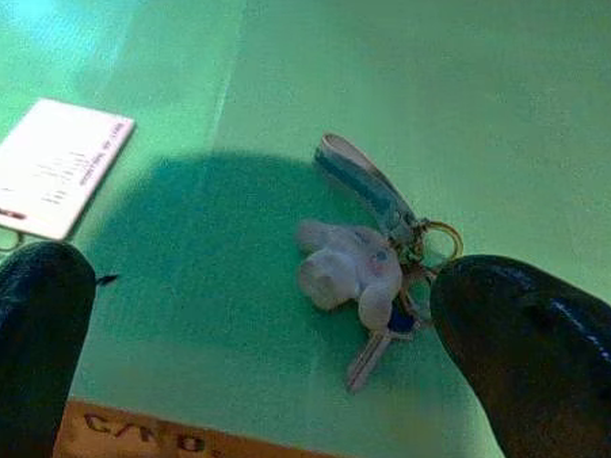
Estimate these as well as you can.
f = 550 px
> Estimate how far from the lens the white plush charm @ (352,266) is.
approximately 0.217 meters
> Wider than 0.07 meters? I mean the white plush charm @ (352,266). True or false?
false
